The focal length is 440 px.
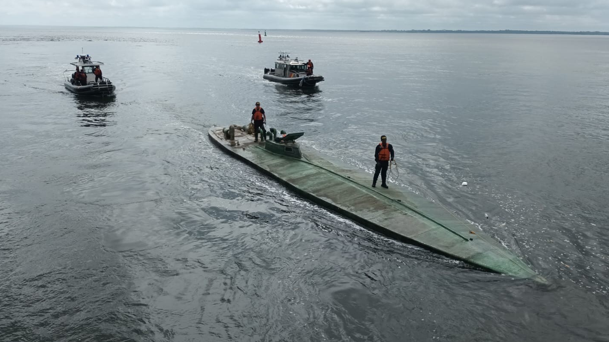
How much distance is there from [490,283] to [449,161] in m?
13.4

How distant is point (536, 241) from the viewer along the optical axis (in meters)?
15.8

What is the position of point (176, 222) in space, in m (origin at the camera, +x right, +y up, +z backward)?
(-5.17, -2.09, -17.96)

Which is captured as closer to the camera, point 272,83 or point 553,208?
point 553,208

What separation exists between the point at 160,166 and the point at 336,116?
60.8 ft

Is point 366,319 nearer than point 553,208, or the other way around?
point 366,319

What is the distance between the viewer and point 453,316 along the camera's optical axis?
11.9m

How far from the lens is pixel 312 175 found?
824 inches

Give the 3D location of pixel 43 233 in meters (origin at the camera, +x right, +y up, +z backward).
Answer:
(-9.89, -2.38, -16.87)

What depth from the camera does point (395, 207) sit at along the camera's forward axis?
17091mm

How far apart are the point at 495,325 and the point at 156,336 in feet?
29.2

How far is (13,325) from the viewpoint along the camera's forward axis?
11.9 meters

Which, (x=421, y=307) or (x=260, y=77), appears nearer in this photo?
(x=421, y=307)

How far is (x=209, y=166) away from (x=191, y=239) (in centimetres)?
874

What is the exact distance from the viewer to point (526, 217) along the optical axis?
17.8 m

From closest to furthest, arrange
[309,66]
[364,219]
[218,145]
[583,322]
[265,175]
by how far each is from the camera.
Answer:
[583,322]
[364,219]
[265,175]
[218,145]
[309,66]

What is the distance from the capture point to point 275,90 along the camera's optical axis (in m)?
54.3

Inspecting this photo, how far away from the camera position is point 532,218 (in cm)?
1773

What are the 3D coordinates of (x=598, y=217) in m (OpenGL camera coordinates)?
(12.06, -1.93, -17.84)

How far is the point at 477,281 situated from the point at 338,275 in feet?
13.8

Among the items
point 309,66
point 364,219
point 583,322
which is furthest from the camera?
point 309,66

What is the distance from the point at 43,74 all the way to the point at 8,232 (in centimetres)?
5745

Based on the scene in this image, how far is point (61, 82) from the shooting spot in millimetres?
57810
